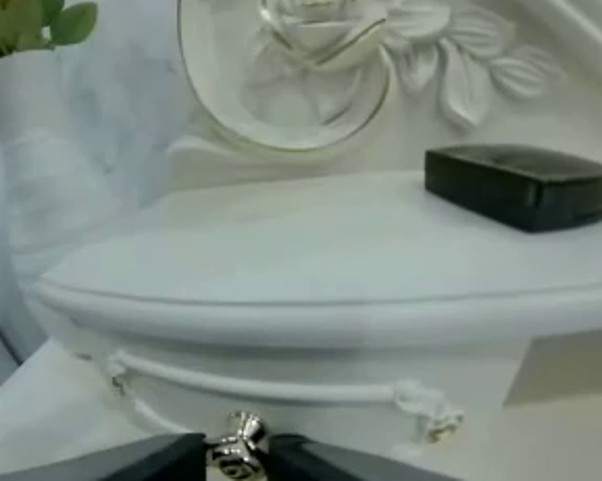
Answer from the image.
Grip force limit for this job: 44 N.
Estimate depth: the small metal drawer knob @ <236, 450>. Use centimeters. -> 9 cm
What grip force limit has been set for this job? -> The grip force limit is set to 44 N.
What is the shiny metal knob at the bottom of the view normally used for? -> It is normally gripped to pull a drawer open or push it shut.
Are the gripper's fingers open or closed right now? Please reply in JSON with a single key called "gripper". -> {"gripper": "closed"}
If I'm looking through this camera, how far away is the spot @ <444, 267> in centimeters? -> 9 cm
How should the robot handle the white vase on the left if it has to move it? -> Hold it gently but securely and keep it upright so it doesn't tip or drop the greenery.
